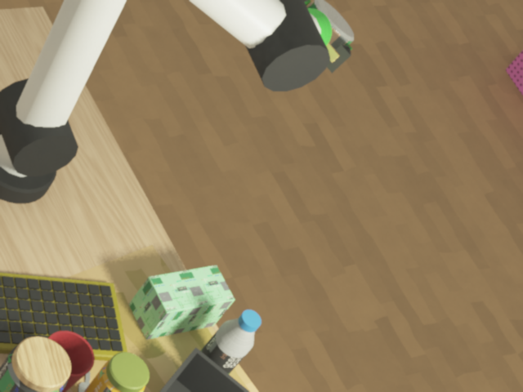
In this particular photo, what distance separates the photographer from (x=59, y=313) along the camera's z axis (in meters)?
2.311

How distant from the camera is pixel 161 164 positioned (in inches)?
151.86

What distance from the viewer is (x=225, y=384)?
91.09 inches

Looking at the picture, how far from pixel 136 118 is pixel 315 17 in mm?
1678

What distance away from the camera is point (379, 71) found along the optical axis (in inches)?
176.64

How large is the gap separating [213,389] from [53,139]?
0.425m

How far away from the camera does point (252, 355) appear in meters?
3.624

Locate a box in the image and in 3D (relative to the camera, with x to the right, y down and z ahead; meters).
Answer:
(181, 301), at (-0.116, 0.153, 2.352)

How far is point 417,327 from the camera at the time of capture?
3.935 metres

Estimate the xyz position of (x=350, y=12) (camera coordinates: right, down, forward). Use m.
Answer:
(0.250, -0.517, 4.589)

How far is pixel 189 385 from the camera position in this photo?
2.349 meters

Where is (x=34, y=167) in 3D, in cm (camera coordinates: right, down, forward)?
(-33.0, -4.1, 237.0)

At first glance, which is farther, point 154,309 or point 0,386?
point 154,309

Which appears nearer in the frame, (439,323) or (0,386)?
(0,386)

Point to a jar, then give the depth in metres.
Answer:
[35, 367], 2.092 metres

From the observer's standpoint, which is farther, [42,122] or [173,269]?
[173,269]

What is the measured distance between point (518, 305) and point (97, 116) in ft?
6.057

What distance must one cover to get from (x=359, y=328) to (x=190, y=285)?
1.506 meters

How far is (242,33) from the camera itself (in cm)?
215.5
